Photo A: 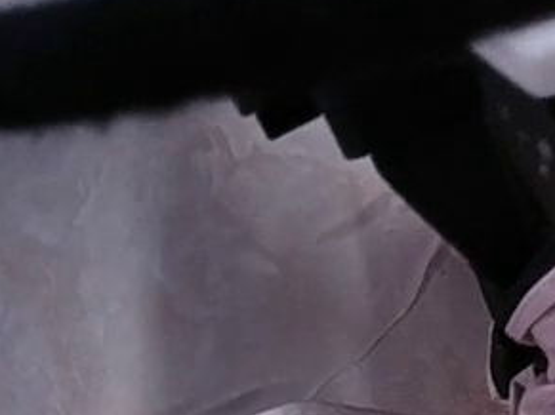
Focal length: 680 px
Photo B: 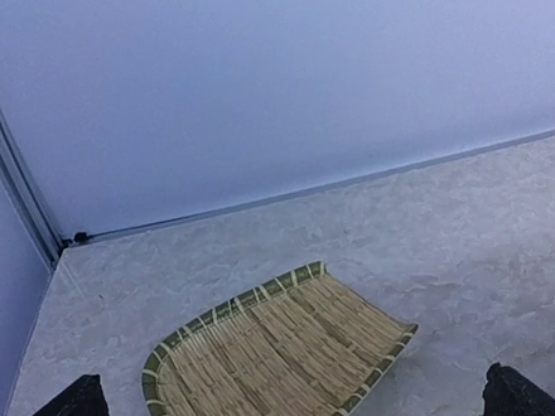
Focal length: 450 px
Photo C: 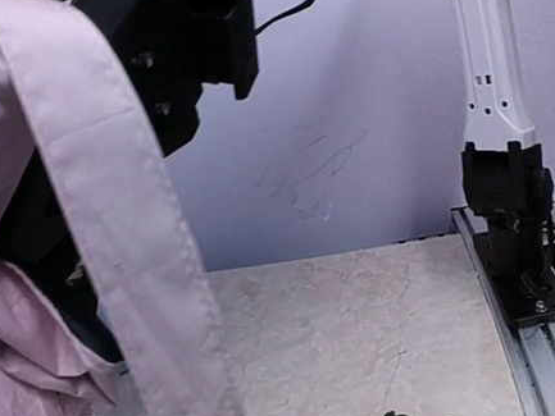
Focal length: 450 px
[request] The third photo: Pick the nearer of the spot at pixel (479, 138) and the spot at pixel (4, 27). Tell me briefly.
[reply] The spot at pixel (4, 27) sits closer.
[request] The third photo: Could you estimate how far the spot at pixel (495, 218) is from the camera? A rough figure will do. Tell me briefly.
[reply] It's 42 cm away.
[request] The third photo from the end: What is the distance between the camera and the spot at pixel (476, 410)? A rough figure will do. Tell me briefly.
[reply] That's 18 cm.
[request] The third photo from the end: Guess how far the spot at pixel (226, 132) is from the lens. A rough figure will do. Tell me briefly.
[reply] I'd estimate 27 cm.
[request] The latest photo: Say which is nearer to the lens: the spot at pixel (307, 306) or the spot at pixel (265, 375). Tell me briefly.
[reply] Closer: the spot at pixel (265, 375)
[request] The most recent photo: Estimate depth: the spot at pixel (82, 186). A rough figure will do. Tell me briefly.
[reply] Somewhere near 8 cm.
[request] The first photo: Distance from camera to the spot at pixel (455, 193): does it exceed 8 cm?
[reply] yep
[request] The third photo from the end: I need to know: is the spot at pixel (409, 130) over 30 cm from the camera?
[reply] nope
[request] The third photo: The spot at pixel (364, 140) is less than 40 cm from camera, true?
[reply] nope
